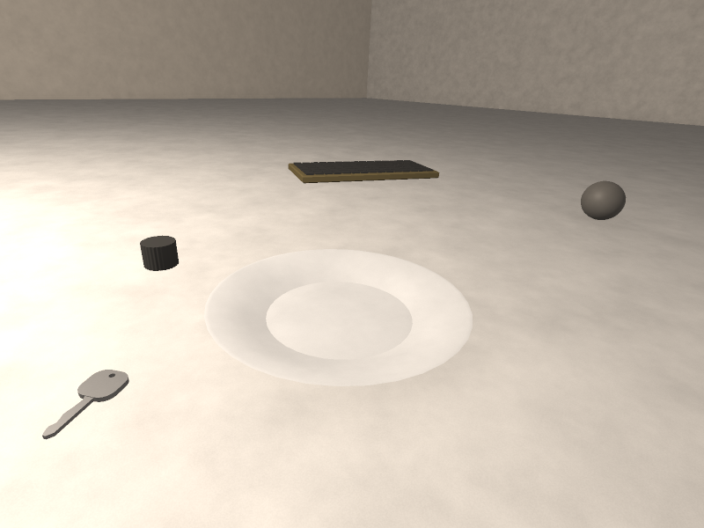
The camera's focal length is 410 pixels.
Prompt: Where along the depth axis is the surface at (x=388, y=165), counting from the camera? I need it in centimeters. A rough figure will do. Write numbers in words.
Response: ninety centimetres

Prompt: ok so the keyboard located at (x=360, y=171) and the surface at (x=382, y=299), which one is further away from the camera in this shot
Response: the keyboard located at (x=360, y=171)

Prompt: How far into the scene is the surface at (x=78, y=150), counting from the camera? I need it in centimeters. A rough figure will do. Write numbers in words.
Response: one hundred centimetres

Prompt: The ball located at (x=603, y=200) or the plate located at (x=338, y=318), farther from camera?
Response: the ball

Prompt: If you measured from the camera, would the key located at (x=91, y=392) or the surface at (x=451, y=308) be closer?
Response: the key located at (x=91, y=392)

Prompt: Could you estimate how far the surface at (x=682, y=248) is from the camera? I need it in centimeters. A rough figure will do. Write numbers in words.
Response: fifty-five centimetres

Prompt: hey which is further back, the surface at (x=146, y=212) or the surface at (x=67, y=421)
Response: the surface at (x=146, y=212)

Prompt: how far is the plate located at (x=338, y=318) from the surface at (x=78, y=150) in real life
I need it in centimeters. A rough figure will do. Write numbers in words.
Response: ninety-seven centimetres

